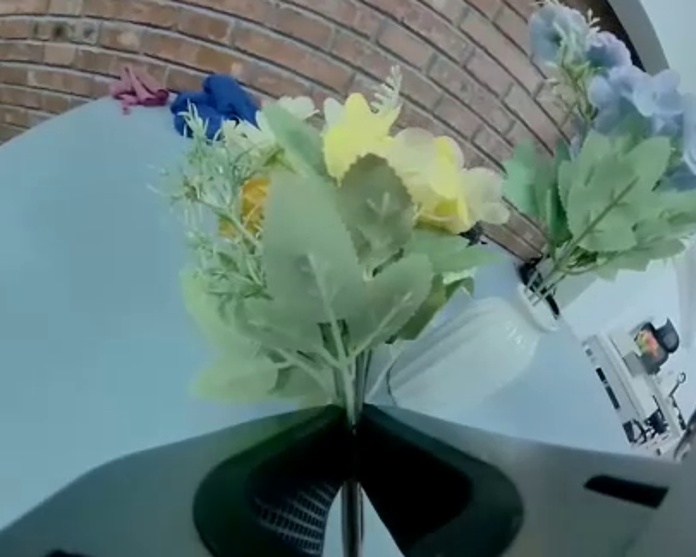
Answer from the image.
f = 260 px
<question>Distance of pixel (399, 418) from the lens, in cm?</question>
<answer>I'd say 8.5 centimeters.</answer>
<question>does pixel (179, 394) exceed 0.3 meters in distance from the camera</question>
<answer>no</answer>
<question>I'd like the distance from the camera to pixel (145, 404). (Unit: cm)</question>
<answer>The camera is 11.5 centimeters from pixel (145, 404).</answer>
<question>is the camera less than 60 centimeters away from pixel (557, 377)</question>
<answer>yes</answer>
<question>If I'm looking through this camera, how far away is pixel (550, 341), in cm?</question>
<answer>The depth is 46.4 centimeters.</answer>
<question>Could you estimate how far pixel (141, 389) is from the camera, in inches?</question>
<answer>4.7 inches or so.</answer>
